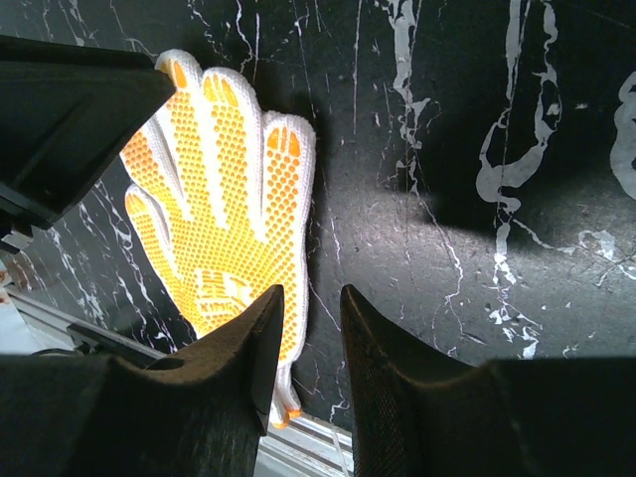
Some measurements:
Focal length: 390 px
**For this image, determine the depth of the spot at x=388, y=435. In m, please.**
0.06 m, roughly.

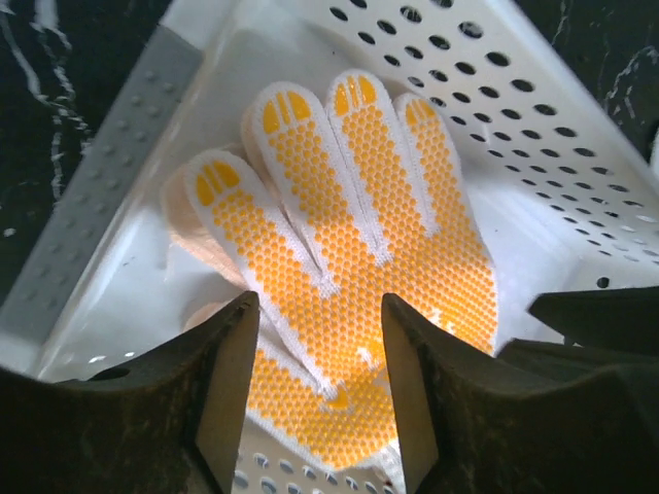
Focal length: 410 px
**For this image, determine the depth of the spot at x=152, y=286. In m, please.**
0.18 m, roughly.

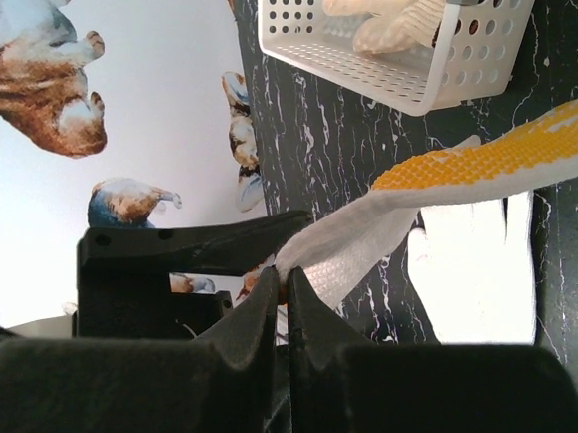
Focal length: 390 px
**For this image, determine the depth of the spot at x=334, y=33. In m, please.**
0.45 m, roughly.

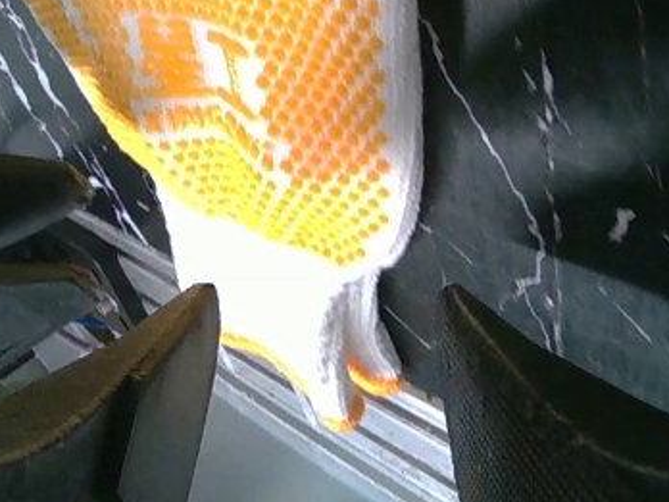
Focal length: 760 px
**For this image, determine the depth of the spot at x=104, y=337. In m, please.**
0.45 m, roughly.

